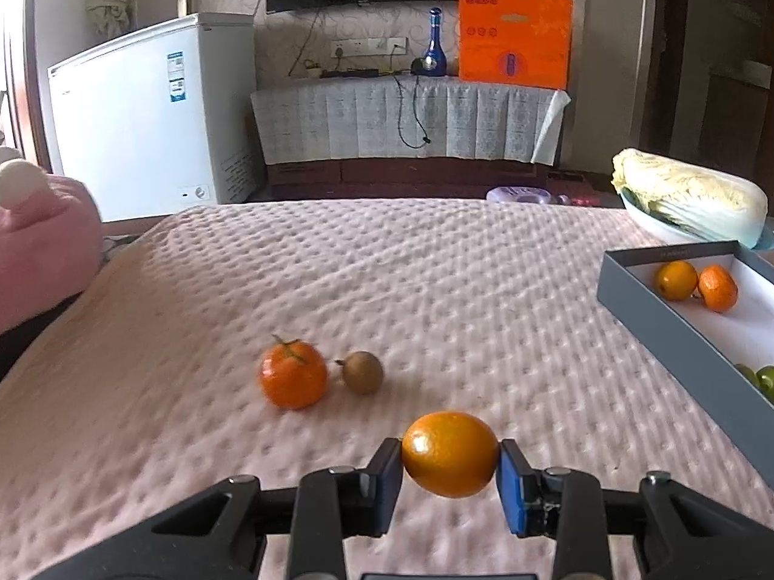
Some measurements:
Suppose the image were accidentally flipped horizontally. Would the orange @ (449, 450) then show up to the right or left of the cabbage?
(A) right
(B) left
A

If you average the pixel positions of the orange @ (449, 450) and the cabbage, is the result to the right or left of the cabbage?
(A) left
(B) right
A

